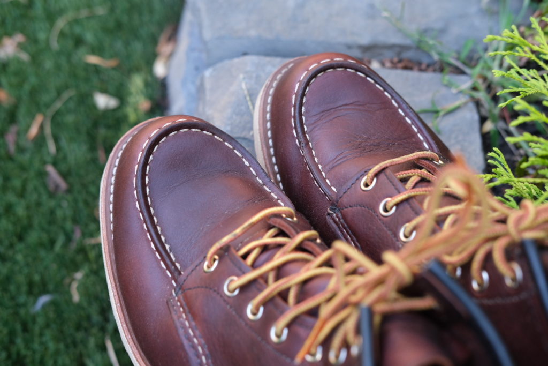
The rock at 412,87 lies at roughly 54 centimeters from the camera.
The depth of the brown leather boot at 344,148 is 43 centimeters.
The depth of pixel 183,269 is 39 centimeters.
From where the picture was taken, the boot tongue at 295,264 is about 38 centimeters away.
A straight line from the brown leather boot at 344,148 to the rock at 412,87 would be 14 centimeters long.
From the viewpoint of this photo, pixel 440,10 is 56 centimeters away.
